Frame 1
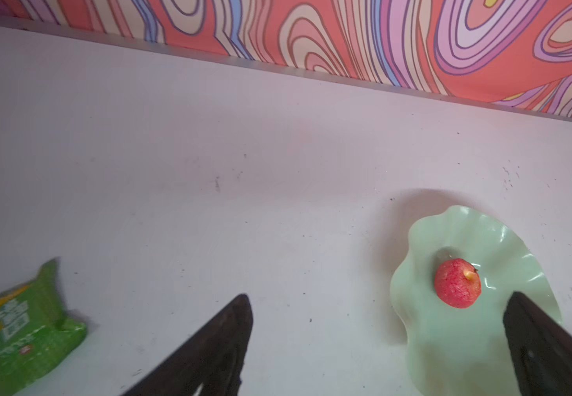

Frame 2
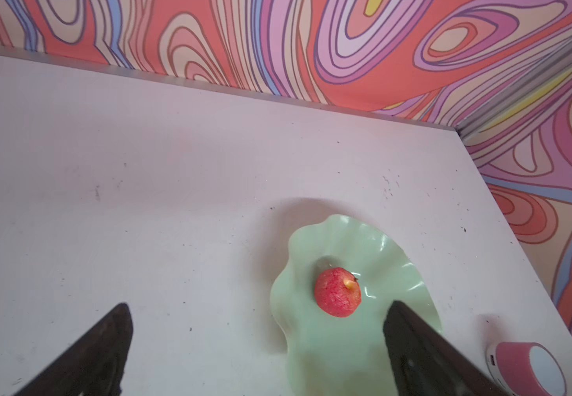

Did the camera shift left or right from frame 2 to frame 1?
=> Left
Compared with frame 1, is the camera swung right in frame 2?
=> Yes
